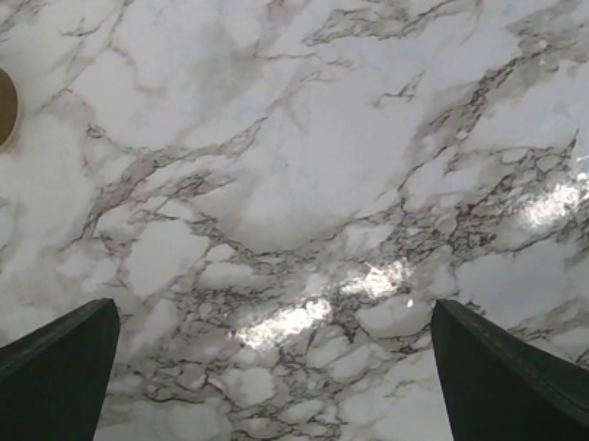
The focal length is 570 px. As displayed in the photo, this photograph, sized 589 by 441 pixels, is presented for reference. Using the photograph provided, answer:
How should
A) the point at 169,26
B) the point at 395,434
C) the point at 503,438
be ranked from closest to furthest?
the point at 503,438
the point at 395,434
the point at 169,26

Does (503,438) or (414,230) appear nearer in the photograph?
(503,438)

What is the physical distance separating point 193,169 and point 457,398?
0.854 feet

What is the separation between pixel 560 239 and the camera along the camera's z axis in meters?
0.30

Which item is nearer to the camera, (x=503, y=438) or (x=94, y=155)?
(x=503, y=438)

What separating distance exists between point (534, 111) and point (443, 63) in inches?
2.25

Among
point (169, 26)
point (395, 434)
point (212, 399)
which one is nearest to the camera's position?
point (395, 434)

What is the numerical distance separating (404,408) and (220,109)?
0.682 feet

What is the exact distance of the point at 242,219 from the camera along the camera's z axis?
34.6cm

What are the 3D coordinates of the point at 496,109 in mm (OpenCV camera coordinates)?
(113, -62, 320)

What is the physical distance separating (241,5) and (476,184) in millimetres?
182

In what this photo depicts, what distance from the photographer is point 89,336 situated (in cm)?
13.0

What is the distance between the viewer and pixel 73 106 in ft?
1.25

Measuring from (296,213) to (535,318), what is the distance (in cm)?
14.5

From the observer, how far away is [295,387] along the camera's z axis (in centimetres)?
32.8

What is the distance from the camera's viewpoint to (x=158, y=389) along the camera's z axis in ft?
1.14

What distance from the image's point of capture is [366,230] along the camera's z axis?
0.33 m

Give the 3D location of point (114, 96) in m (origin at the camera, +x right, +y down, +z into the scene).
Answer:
(-0.117, -0.080, 0.374)

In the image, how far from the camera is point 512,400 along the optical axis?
9.4 centimetres

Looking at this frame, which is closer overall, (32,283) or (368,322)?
(368,322)

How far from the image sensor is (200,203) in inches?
13.89

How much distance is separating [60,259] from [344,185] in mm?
191

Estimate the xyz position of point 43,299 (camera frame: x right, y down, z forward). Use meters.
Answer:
(-0.164, 0.052, 0.370)
